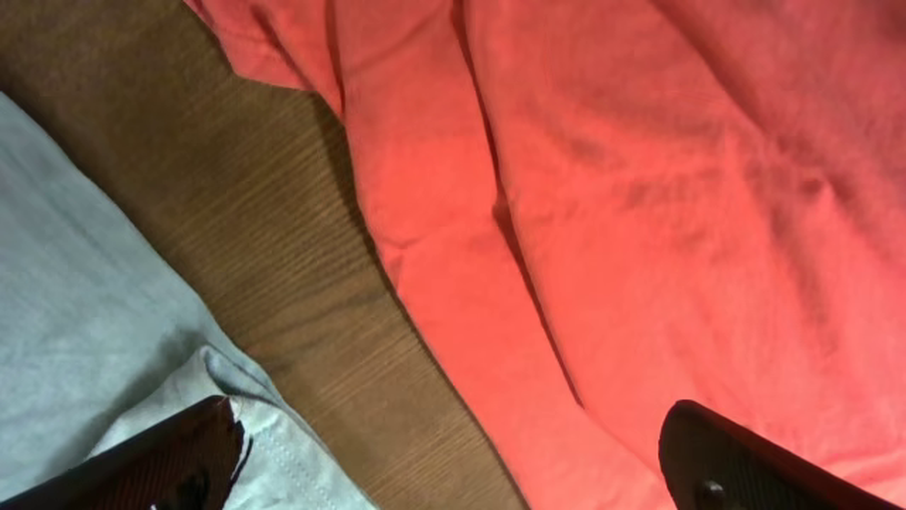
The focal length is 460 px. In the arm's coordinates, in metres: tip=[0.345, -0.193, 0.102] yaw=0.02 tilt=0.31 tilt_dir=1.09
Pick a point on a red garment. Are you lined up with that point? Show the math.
Red garment: pixel (681, 125)
Where the gripper would land: (414, 299)
Gap right in the image ≈ 0.118 m
Gap up in the image ≈ 0.074 m
Image right, in the arm's axes = (cos(yaw), sin(yaw)) = (cos(0.02), sin(0.02)) = (1.000, 0.020)
Image up, in the arm's axes = (-sin(yaw), cos(yaw)) = (-0.020, 1.000)
Move = gap right * image right + gap up * image up = 0.118 * (1.000, 0.020) + 0.074 * (-0.020, 1.000) = (0.117, 0.076) m
Target = tip + move = (0.345, -0.193) + (0.117, 0.076) = (0.462, -0.117) m
Distance to move = sqrt(0.117^2 + 0.076^2) = 0.140 m
Lined up (within 0.02 m)? 0.140 >= 0.02, so no
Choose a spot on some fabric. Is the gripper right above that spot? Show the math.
Fabric: pixel (105, 320)
Where the gripper would land: (414, 299)
Gap right in the image ≈ -0.125 m
Gap up in the image ≈ -0.006 m
Image right, in the arm's axes = (cos(yaw), sin(yaw)) = (cos(0.02), sin(0.02)) = (1.000, 0.020)
Image up, in the arm's axes = (-sin(yaw), cos(yaw)) = (-0.020, 1.000)
Move = gap right * image right + gap up * image up = -0.125 * (1.000, 0.020) + (-0.006) * (-0.020, 1.000) = (-0.125, -0.009) m
Target = tip + move = (0.345, -0.193) + (-0.125, -0.009) = (0.220, -0.202) m
Distance to move = sqrt((-0.125)^2 + (-0.009)^2) = 0.125 m
Lined up (within 0.02 m)? 0.125 >= 0.02, so no
